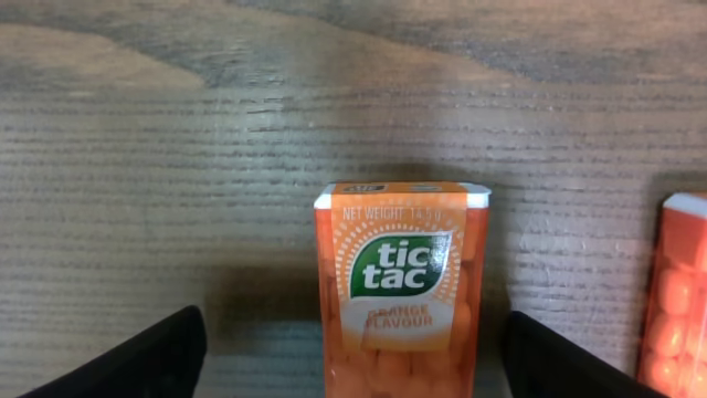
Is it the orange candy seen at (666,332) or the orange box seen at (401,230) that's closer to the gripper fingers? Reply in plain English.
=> The orange box — that one's closer.
